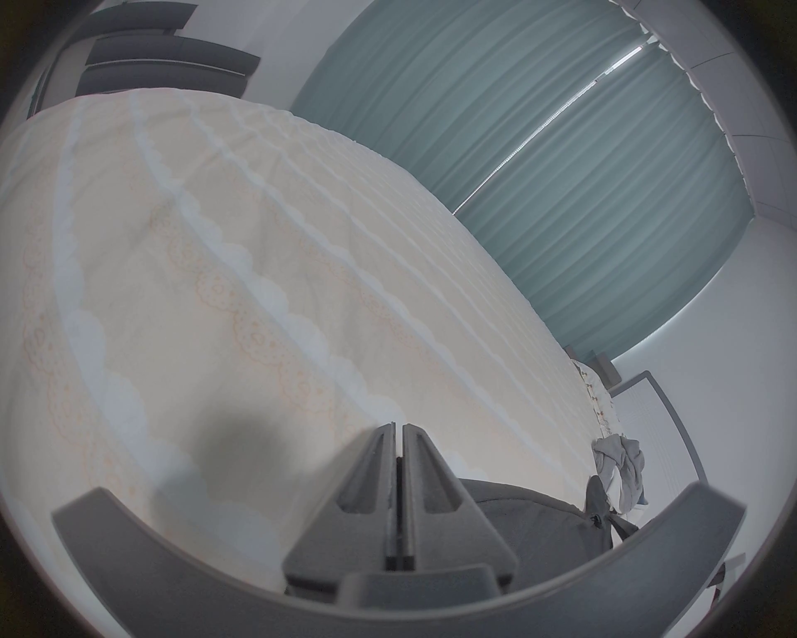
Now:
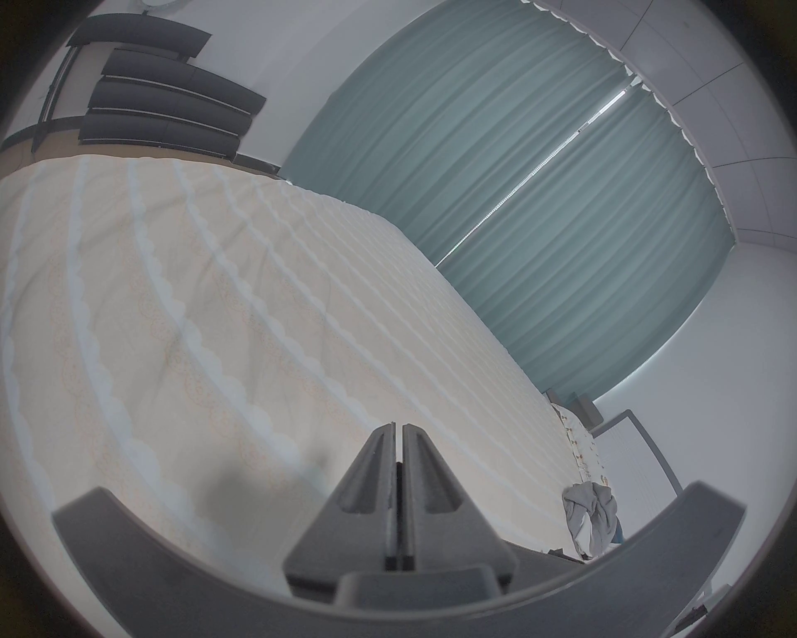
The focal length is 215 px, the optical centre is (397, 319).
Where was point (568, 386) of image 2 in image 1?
[586, 344]
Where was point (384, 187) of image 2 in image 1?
[393, 136]
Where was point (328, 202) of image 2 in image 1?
[338, 137]
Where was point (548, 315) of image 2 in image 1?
[569, 268]
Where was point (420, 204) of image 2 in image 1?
[432, 152]
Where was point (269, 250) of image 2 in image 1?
[282, 156]
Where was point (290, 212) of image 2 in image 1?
[301, 136]
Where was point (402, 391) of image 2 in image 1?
[443, 304]
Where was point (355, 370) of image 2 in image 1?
[390, 271]
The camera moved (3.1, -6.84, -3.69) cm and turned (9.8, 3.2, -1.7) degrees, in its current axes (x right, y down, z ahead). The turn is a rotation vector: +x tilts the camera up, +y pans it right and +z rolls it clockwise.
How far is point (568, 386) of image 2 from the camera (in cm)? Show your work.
Match in image 1: (586, 344)
Lens distortion: too large to triangulate
Depth: about 145.9 cm
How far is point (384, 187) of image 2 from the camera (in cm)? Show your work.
Match in image 1: (393, 136)
Lens distortion: too large to triangulate
Depth: about 151.9 cm
